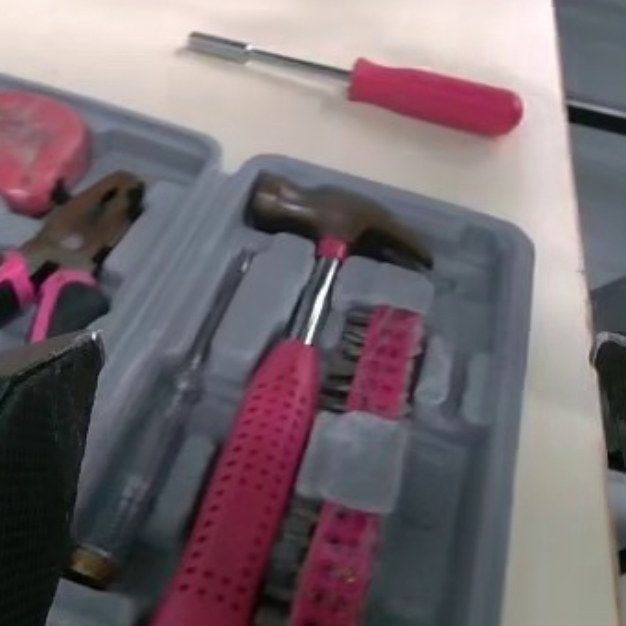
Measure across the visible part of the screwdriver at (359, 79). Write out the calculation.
True size ≈ 17.2 cm
Edge pixels: (188, 39), (519, 118)
Size in pixels = √((519 − 188)² + (118 − 39)²) = 340 px
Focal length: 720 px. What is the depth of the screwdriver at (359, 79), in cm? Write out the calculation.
Depth = focal length × true size / size in pixels = 720 × 17.2 / 340 = 36.4 cm
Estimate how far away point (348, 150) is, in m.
0.335
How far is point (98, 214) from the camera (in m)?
0.263
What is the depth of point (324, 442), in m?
0.211
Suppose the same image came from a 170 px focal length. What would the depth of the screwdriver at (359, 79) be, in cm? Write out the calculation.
Depth = focal length × true size / size in pixels = 170 × 17.2 / 340 = 8.6 cm
